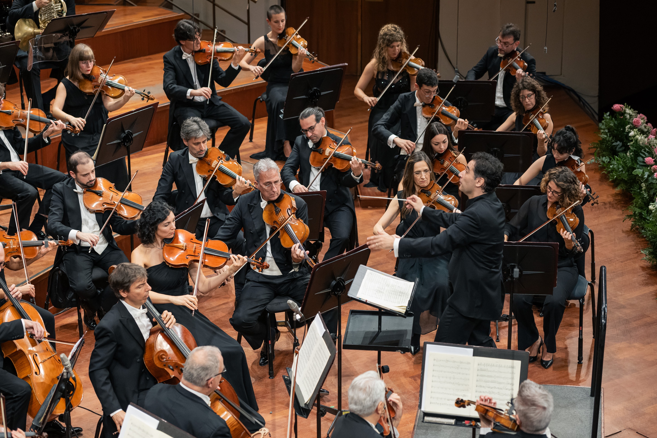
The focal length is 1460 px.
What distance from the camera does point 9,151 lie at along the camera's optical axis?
9.96 metres

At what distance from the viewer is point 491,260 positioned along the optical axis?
288 inches

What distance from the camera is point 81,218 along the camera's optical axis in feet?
30.0

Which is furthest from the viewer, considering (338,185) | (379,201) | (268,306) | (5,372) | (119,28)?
(119,28)

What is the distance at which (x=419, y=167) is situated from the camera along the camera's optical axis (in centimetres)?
888

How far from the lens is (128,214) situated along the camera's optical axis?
9.14 meters

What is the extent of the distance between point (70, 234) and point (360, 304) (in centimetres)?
222

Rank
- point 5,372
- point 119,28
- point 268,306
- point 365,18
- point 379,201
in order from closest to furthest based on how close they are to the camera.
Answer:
point 5,372, point 268,306, point 379,201, point 119,28, point 365,18

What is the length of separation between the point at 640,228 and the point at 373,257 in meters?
2.28

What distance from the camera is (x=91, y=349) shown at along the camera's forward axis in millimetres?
9132

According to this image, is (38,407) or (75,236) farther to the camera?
(75,236)

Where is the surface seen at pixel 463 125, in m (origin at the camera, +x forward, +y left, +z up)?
(11.25, -1.04, 0.72)

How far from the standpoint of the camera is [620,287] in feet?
34.5

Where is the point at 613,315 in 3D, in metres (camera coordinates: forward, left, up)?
(9.87, -1.93, -0.65)

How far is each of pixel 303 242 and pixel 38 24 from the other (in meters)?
4.20

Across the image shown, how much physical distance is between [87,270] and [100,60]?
22.8 feet

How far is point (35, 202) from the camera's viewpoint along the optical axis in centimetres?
1166

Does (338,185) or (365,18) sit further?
(365,18)

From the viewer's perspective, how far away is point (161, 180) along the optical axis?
10.1 meters

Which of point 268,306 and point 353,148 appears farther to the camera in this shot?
point 353,148

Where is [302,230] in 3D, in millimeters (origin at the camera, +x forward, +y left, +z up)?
(8578, 154, -65)

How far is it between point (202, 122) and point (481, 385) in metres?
4.45

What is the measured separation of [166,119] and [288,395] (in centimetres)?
615
